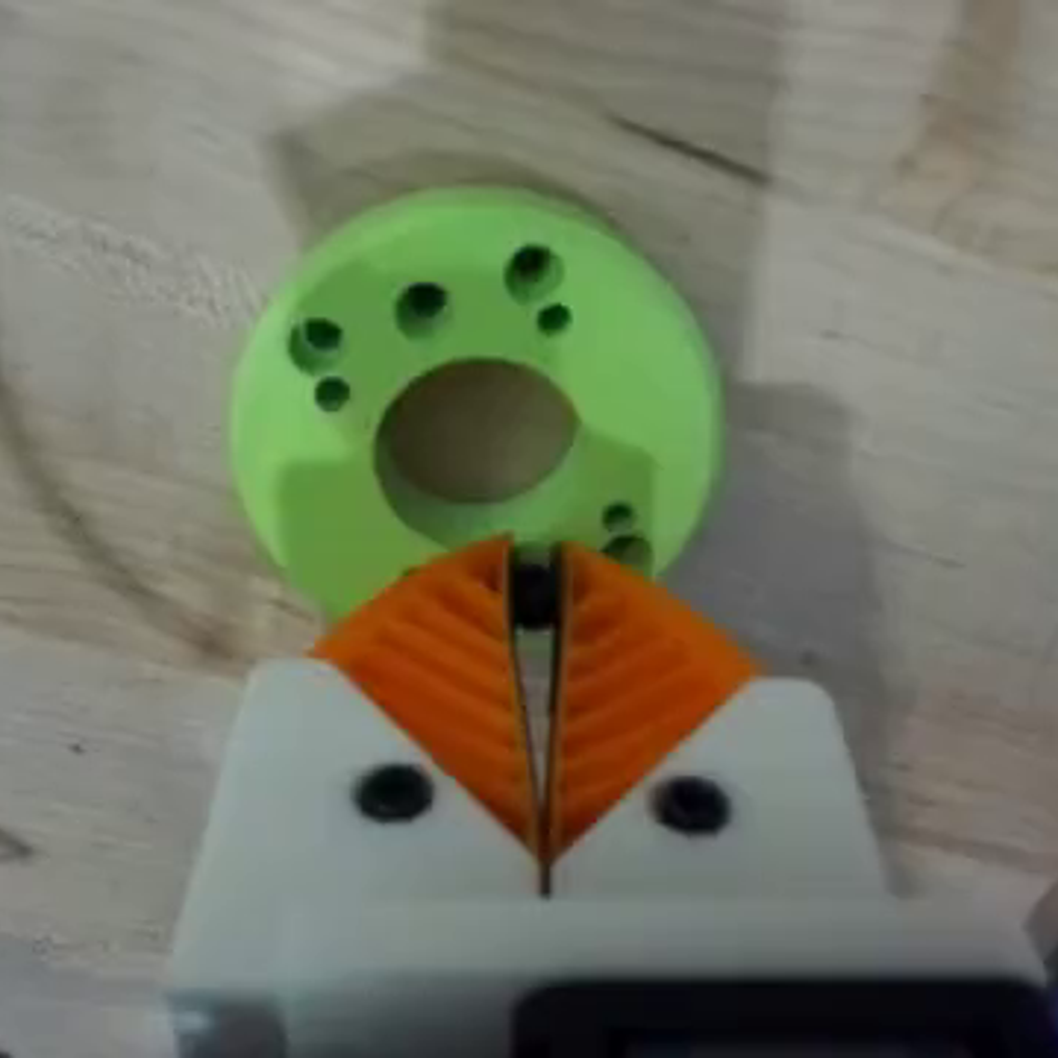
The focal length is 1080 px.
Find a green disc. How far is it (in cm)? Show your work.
Position in the image: (474, 274)
Endpoints: (233, 424), (710, 358)
Span in the image = √((710 - 233)² + (424 - 358)²) = 482 px
Physical span ≈ 8.3 cm
Depth = focal length × physical span / span in the image = 1080 × 8.3 / 482 = 18.6 cm
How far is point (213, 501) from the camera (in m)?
0.215
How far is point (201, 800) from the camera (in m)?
0.251
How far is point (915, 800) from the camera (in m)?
0.263
